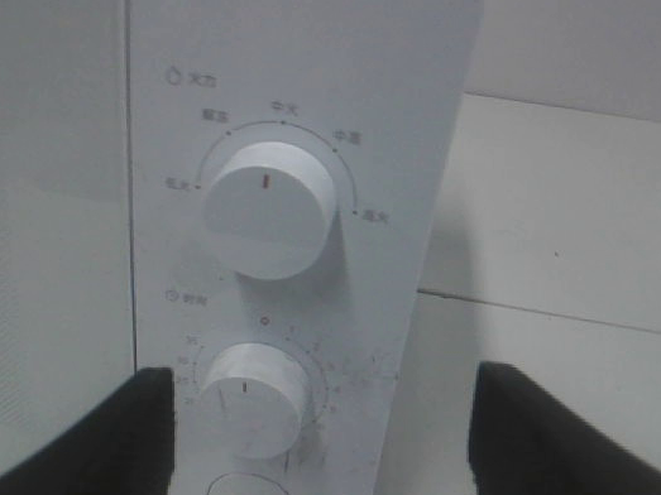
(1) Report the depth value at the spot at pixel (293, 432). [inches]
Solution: 8.2 inches
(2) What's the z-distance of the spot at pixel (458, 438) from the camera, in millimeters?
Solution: 358 millimeters
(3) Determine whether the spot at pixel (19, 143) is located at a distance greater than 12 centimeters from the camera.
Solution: yes
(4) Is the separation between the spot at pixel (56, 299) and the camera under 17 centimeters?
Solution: no
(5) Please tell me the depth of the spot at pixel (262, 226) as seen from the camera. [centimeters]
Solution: 17.4 centimeters
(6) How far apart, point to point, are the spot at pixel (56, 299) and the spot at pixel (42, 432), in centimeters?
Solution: 6.7 centimeters
